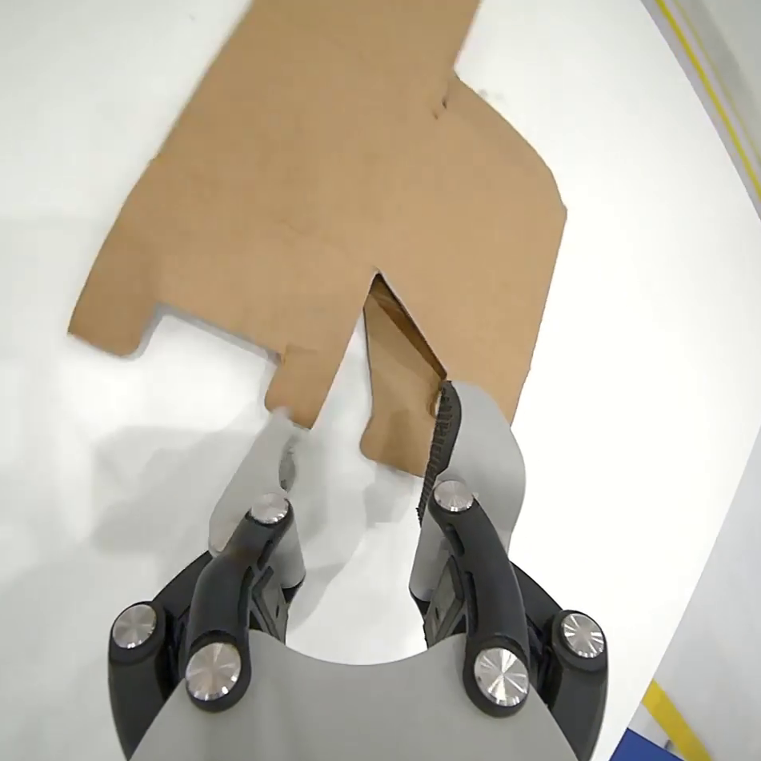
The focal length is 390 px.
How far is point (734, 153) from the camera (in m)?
1.791
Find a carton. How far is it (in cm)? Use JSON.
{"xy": [332, 198], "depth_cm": 15.0}
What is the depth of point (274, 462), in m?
0.106
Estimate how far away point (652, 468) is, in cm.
22.5
